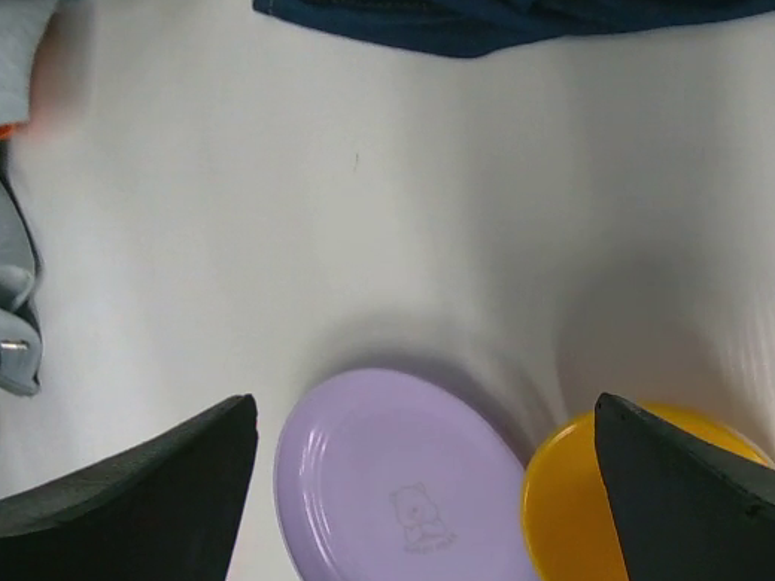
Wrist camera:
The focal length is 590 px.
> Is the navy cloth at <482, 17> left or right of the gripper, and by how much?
right: 0.026 m
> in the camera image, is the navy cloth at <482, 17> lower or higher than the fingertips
higher
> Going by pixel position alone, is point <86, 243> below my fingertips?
no
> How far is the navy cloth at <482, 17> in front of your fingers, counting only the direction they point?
0.202 m
